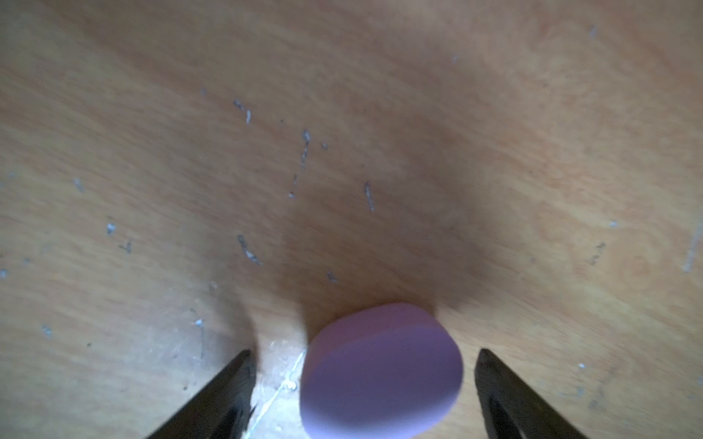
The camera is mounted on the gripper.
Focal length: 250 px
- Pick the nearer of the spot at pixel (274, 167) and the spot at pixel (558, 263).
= spot at pixel (274, 167)
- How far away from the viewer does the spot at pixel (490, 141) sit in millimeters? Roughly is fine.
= 105
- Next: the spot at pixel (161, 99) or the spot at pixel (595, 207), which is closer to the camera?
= spot at pixel (161, 99)
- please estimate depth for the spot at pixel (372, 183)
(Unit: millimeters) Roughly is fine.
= 98
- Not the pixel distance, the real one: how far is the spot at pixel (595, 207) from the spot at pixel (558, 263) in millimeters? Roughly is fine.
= 31
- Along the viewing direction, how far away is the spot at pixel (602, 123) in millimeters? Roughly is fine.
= 114
